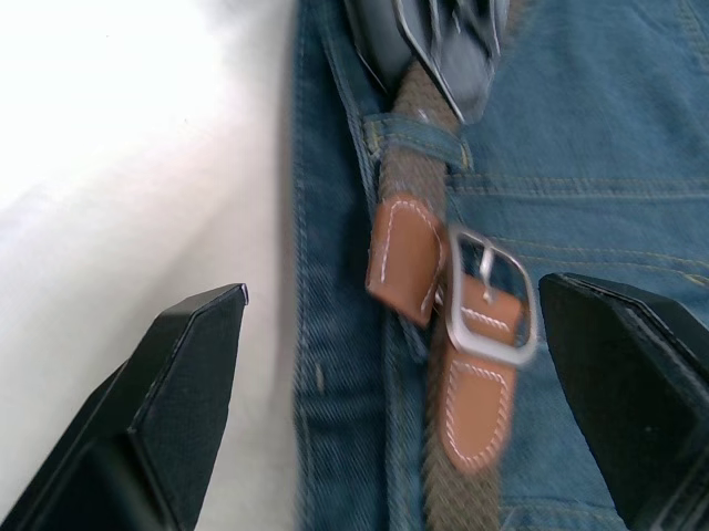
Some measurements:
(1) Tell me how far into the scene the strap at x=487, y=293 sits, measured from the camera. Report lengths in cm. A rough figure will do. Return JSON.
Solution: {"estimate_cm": 13}
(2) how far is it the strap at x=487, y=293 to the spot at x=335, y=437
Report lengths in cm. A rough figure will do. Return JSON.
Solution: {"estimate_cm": 6}
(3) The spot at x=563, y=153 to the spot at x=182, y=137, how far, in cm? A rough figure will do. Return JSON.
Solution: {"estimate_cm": 15}
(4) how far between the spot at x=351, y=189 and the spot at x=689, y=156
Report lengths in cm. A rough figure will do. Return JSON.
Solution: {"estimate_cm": 19}
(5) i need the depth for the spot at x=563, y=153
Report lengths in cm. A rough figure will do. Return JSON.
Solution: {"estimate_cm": 19}
